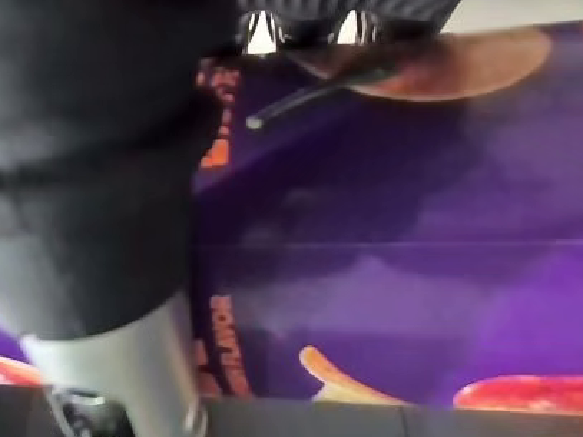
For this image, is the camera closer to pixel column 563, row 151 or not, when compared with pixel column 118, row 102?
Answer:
no
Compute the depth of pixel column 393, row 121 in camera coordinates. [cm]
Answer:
From the viewpoint of this photo, pixel column 393, row 121 is 8.1 cm away.
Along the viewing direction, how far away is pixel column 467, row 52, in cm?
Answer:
Looking through the camera, pixel column 467, row 52 is about 8.8 cm away.
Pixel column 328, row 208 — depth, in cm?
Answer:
The distance from the camera to pixel column 328, row 208 is 7.7 cm.
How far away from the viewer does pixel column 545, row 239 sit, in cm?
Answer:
From the viewpoint of this photo, pixel column 545, row 239 is 7.5 cm away.
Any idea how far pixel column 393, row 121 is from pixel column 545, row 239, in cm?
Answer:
A straight line from pixel column 393, row 121 to pixel column 545, row 239 would be 3.0 cm long.
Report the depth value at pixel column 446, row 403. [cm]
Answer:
The range from the camera to pixel column 446, row 403 is 9.0 cm.
